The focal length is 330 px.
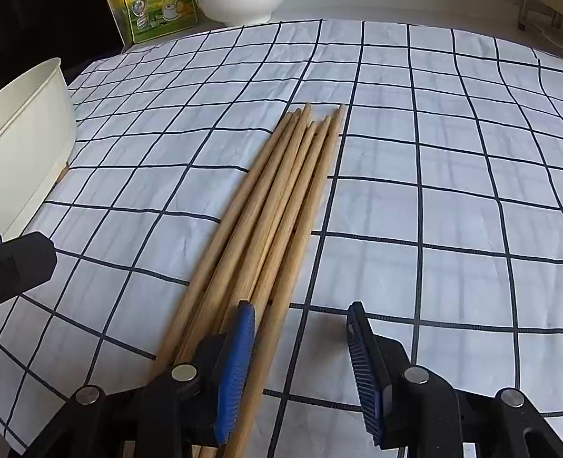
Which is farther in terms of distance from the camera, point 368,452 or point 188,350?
point 188,350

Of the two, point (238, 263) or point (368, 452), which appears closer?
point (368, 452)

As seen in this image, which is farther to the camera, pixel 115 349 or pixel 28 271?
pixel 115 349

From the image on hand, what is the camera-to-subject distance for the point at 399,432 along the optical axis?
0.061 m

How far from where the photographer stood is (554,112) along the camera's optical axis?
194 mm

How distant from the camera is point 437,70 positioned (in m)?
0.246

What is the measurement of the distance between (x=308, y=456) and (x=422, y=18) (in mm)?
497

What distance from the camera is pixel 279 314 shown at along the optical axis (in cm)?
13.2

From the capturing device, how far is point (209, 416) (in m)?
0.066

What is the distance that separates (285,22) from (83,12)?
0.377 m

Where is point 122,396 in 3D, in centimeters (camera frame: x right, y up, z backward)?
(-4.4, -4.5, -7.3)

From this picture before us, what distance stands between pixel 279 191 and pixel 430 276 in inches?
3.47

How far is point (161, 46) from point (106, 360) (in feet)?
1.300

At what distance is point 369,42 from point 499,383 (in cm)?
30.9

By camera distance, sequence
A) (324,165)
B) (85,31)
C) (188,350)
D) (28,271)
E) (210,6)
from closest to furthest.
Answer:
1. (28,271)
2. (188,350)
3. (324,165)
4. (210,6)
5. (85,31)

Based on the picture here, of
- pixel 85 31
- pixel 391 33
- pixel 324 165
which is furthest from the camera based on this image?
pixel 85 31

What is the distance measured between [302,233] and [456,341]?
0.281 feet

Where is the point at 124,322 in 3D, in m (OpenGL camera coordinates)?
(-0.077, -0.045, -0.141)

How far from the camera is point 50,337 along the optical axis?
14.0 cm

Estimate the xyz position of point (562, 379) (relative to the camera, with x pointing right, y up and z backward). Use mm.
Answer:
(119, -64, -87)

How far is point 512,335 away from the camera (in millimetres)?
107

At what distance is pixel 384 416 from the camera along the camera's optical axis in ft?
0.213

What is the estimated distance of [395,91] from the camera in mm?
228
